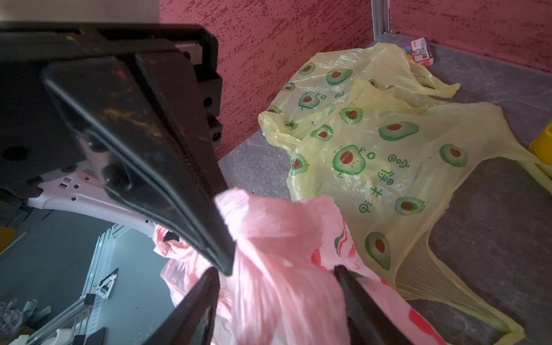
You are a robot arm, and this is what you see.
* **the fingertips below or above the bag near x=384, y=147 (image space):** below
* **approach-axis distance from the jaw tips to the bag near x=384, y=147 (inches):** 11.6
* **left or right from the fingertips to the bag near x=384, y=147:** right
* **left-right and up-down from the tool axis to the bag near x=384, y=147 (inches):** right: 8.4 and down: 1.8
